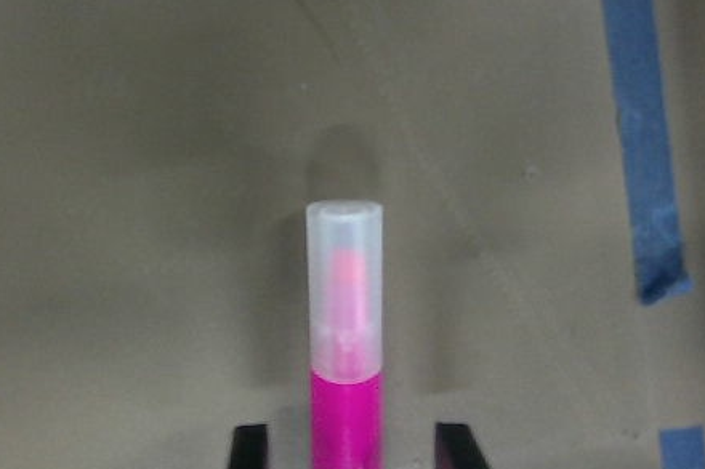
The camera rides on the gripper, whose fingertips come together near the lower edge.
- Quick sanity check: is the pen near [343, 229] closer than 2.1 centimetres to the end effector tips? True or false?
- False
